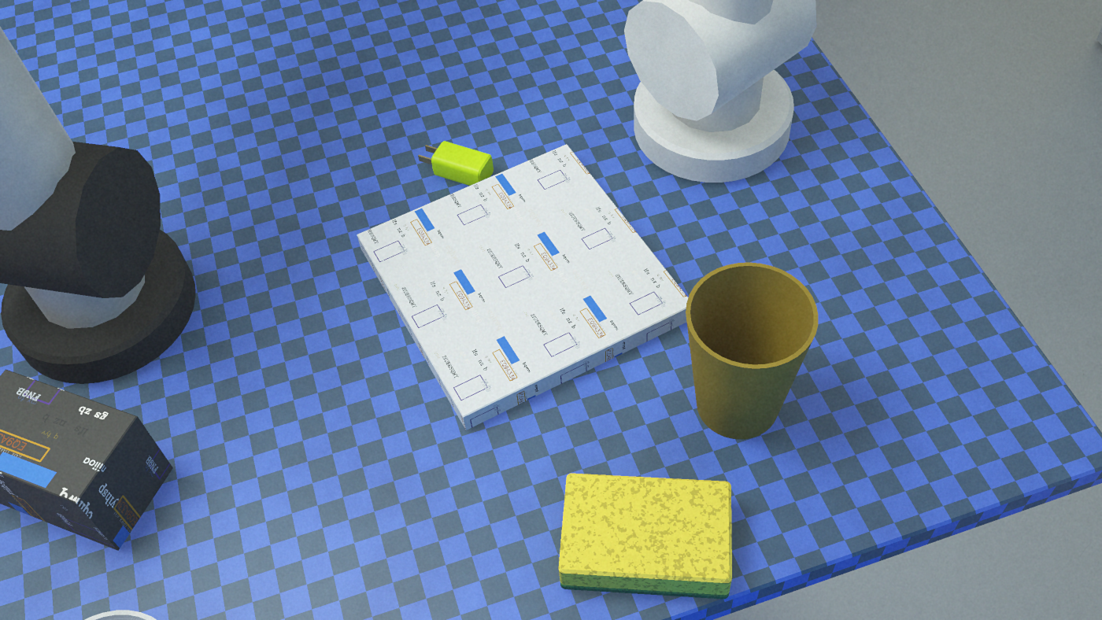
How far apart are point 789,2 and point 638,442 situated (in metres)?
0.36

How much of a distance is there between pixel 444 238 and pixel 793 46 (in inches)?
12.44

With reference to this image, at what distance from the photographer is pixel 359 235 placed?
0.90 m

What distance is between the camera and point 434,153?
94.5 centimetres

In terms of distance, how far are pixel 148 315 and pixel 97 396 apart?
0.07 metres

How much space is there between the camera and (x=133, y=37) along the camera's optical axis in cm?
109.2

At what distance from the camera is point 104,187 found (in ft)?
2.49

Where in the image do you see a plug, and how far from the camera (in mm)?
(459,163), 936 mm

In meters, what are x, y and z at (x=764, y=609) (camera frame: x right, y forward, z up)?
(0.295, 1.533, -0.414)

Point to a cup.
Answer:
(747, 333)

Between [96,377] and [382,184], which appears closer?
[96,377]

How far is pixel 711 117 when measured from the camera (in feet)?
2.99

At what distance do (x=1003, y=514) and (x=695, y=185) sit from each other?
0.35 metres

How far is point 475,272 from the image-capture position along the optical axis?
0.87 meters

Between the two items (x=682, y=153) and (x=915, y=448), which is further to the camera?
(x=682, y=153)

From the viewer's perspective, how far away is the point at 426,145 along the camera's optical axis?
0.96 metres

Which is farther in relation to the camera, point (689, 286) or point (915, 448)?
point (689, 286)

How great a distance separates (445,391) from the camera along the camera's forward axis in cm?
82.1

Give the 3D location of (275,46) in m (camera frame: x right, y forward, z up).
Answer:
(-0.266, 1.073, 0.255)
